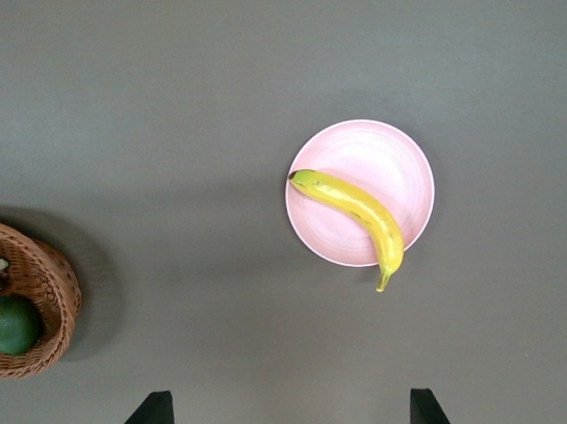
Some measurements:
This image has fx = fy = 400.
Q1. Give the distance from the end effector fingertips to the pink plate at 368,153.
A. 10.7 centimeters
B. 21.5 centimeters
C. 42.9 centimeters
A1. C

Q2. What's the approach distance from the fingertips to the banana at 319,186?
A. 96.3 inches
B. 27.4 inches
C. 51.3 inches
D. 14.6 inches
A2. D

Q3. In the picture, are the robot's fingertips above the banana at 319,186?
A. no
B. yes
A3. A

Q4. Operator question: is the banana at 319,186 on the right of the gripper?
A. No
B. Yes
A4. B

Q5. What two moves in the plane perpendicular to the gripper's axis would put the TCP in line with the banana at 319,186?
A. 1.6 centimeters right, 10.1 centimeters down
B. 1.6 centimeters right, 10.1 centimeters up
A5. B

